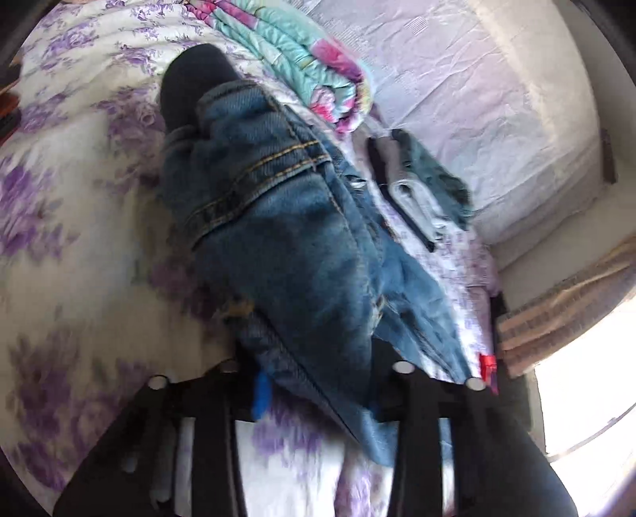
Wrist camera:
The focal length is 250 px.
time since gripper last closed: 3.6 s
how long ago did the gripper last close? 3.6 s ago
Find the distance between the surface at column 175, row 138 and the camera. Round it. About 7 cm
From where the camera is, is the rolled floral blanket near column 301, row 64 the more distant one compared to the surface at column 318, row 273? Yes
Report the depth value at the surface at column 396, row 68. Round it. About 55 cm
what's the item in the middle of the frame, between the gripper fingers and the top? folded blue denim jeans
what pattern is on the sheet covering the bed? It has purple flowers printed on a whitish background.
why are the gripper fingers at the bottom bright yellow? They aren't yellow, the gripper fingers are black.
